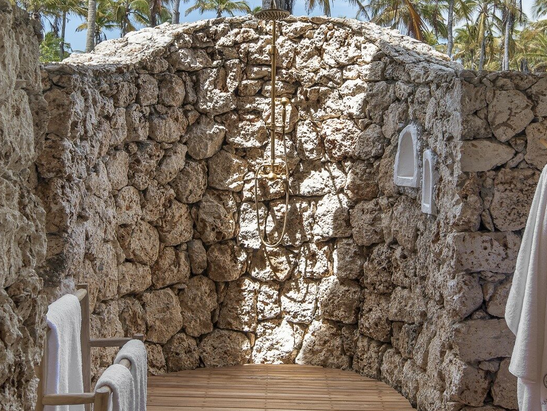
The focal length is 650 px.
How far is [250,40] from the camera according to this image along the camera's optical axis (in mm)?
4578

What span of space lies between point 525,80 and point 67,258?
226 cm

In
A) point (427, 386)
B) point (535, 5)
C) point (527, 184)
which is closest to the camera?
point (527, 184)

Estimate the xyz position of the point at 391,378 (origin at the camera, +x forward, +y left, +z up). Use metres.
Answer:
(4.24, -0.76, -1.11)

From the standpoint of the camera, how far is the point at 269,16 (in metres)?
4.00

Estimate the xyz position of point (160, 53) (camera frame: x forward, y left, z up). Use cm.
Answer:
(431, 75, 101)

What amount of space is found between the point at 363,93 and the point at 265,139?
749mm

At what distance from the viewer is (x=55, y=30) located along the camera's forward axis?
22.6 metres

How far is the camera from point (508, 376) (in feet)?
10.0

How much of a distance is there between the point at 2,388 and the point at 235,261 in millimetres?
3361

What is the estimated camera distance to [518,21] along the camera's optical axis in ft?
77.2

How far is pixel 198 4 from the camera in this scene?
22.7 meters

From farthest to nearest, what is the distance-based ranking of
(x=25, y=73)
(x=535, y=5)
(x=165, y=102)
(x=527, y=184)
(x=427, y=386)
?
(x=535, y=5)
(x=165, y=102)
(x=427, y=386)
(x=527, y=184)
(x=25, y=73)

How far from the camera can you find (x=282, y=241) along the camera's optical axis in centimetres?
463

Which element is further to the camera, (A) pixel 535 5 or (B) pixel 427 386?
(A) pixel 535 5

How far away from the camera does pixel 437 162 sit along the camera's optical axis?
3465 millimetres

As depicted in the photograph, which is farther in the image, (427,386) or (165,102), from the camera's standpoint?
(165,102)

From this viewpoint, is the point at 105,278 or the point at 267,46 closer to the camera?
the point at 105,278

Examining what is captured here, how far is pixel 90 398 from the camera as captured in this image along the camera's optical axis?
1625mm

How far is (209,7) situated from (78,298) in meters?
21.5

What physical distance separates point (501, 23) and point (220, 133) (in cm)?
2186

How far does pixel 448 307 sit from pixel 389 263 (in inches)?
44.3

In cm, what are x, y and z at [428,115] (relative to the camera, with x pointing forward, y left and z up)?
(364, -87, 50)
